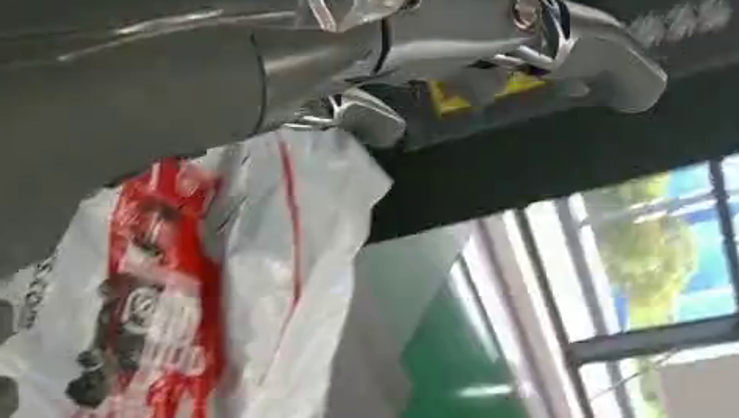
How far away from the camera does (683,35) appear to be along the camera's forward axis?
0.968ft

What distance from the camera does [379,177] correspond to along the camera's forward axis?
1.279 feet

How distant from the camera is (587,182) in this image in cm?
34.3

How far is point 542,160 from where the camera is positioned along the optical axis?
0.351 metres

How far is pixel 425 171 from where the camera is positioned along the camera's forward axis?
0.384 meters

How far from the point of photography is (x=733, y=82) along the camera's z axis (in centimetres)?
29.1

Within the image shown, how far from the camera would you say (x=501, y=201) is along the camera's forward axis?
1.209 feet

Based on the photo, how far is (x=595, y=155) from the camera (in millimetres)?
337

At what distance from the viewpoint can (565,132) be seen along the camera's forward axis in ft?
1.115
